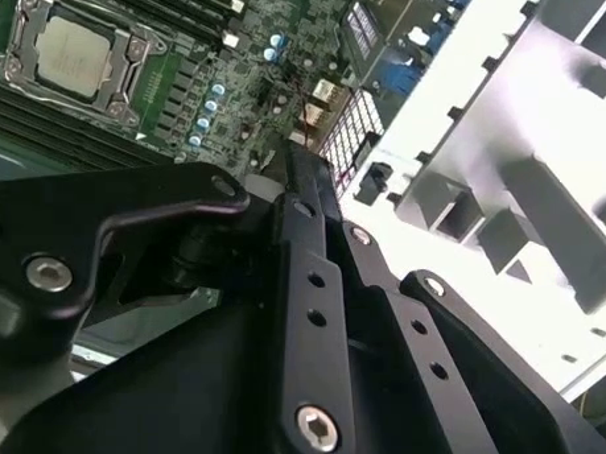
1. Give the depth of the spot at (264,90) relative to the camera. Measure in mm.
I'd say 336 mm.
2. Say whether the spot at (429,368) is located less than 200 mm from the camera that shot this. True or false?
true
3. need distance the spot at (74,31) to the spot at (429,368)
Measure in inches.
roughly 12.1 in
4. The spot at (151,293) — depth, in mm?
Approximately 107 mm.
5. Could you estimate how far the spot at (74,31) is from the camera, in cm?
I'd say 30.7 cm.
